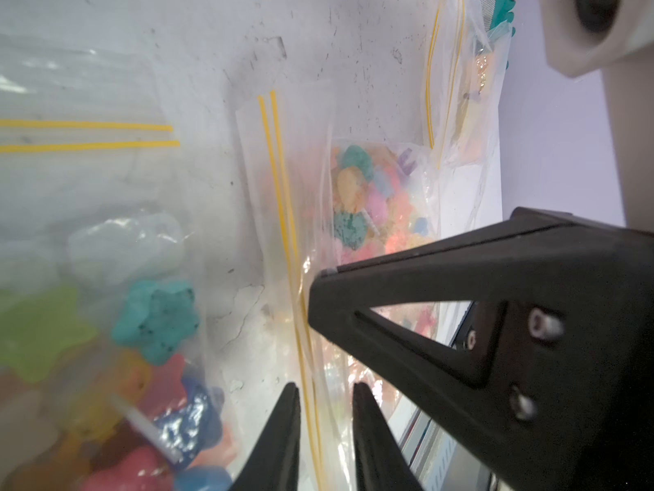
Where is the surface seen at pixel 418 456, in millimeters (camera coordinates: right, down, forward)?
(90, 192, 270)

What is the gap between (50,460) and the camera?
6.7 centimetres

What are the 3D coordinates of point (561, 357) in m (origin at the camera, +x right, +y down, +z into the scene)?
(0.055, 0.025, 0.064)

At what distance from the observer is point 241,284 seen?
0.12m

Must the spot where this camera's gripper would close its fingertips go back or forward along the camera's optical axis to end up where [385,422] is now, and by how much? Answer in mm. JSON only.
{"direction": "back", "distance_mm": 20}

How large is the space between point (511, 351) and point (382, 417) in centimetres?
4.0

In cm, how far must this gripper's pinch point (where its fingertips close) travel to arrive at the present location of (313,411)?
5.6

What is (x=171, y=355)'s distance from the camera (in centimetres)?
8.5

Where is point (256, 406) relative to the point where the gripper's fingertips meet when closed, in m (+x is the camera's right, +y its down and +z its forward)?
(-0.033, 0.017, 0.028)

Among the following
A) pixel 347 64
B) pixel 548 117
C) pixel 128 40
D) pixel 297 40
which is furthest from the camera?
pixel 548 117

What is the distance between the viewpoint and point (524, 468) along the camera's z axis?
2.80 inches

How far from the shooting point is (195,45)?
0.10 m

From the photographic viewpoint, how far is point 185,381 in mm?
90

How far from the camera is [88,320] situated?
75mm

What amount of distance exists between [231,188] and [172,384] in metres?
0.07

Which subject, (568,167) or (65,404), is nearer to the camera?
(65,404)

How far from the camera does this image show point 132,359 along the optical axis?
79 mm

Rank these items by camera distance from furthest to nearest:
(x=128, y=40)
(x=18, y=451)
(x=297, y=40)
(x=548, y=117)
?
1. (x=548, y=117)
2. (x=297, y=40)
3. (x=128, y=40)
4. (x=18, y=451)

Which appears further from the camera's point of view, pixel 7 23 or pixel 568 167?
pixel 568 167

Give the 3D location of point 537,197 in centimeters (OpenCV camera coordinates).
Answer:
(45.1, -9.6, 58.1)

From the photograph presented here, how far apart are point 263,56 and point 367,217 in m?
0.09

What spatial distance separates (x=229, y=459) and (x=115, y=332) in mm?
61

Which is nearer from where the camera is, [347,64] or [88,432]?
[88,432]

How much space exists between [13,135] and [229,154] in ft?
0.19

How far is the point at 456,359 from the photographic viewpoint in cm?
9.9

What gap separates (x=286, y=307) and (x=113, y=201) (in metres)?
0.08

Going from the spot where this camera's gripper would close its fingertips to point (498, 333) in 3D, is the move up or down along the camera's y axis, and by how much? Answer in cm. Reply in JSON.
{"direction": "up", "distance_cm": 2.3}
